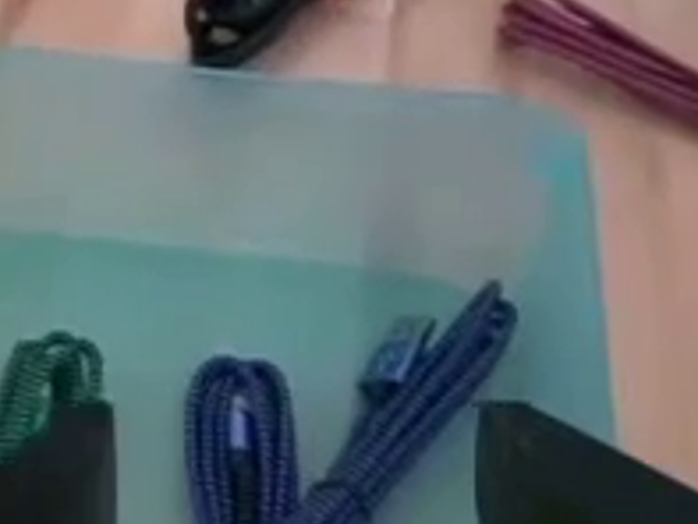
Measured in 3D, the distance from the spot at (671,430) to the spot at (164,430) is 14.1cm.
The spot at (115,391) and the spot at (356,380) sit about 6.7cm from each other.
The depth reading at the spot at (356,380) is 32.5cm.
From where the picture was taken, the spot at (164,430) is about 30.6cm away.
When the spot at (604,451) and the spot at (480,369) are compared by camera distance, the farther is the spot at (480,369).
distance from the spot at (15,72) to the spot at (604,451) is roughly 24.0cm
